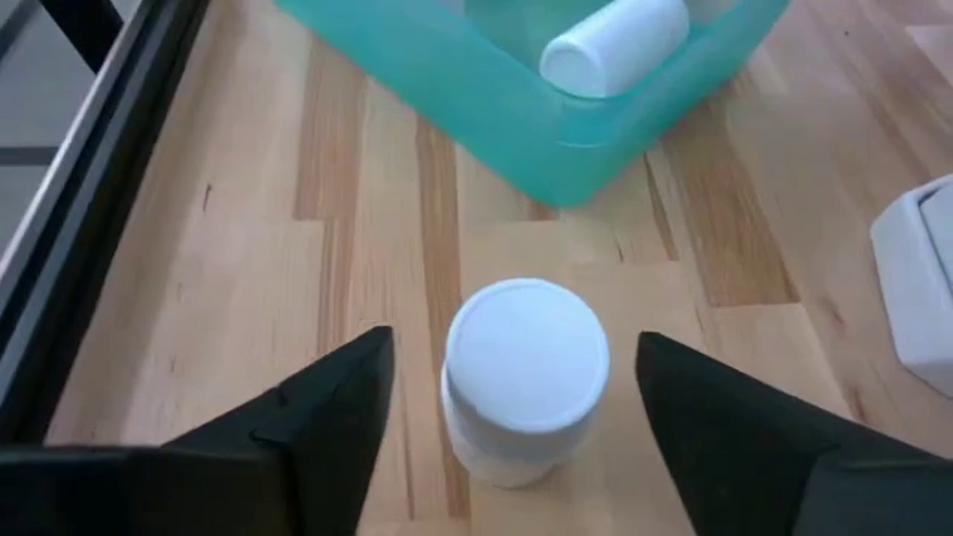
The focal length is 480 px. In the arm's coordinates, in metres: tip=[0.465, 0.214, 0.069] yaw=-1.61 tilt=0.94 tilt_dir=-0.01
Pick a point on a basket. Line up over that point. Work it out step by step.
Basket: at (448, 75)
Going straight down, the gripper lands at: (524, 356)
Gap right in the picture: about -0.023 m
Gap up in the picture: about 0.127 m
Picture right, in the arm's axes = (cos(yaw), sin(yaw)) = (cos(-1.61), sin(-1.61)) = (-0.039, -0.999)
Picture up, in the arm's axes = (-sin(yaw), cos(yaw)) = (0.999, -0.039)
Move = gap right * picture right + gap up * picture up = -0.023 * (-0.039, -0.999) + 0.127 * (0.999, -0.039) = (0.128, 0.018) m
Target = tip + move = (0.465, 0.214) + (0.128, 0.018) = (0.593, 0.232) m
Distance to move = sqrt(0.128^2 + 0.018^2) = 0.129 m
Lined up already (within 0.02 m)? 0.129 >= 0.02, so no
